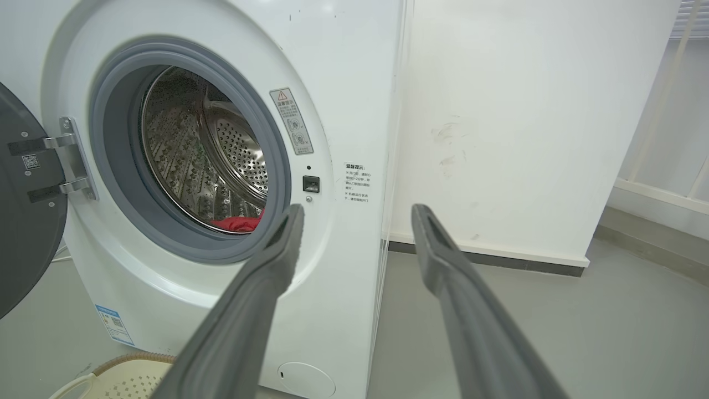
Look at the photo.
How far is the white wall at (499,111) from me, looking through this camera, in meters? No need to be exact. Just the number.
0.82
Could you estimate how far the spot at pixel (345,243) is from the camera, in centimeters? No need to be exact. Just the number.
37
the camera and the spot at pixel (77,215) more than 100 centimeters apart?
No.
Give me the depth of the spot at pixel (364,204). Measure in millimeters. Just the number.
343
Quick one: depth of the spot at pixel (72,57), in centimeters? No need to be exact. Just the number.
37
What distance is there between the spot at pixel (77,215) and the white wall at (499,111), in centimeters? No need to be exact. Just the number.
105
